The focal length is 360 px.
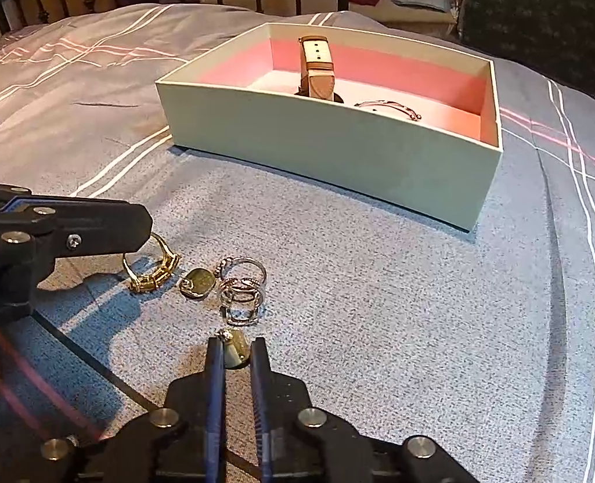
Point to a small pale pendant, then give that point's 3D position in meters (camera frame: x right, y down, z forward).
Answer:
[234,348], at (-0.022, 0.038, 0.122)

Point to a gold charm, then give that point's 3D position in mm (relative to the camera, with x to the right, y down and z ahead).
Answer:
(195, 282), at (-42, 17, 144)

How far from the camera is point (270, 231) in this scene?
0.548 ft

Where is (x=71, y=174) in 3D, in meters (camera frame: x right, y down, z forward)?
(-0.151, -0.048, 0.204)

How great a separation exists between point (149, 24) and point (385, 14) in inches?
42.21

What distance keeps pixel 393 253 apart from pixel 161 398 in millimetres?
115

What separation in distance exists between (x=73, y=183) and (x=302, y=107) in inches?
6.00

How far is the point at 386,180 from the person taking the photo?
0.576 ft

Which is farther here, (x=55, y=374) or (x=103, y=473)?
(x=55, y=374)

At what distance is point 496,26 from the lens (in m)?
1.731

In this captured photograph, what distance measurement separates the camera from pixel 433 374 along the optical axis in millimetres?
121

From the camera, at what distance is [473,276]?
0.503 ft

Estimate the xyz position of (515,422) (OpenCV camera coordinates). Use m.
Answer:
(0.088, 0.067, 0.106)

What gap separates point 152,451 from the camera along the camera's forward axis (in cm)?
6.0

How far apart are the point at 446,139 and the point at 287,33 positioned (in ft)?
0.685

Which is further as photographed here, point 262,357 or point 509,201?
point 509,201

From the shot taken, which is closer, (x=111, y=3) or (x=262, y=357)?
(x=262, y=357)

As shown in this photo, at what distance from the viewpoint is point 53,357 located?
11.0 centimetres

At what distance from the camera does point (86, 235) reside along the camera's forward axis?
0.324ft

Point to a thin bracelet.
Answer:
(404,110)
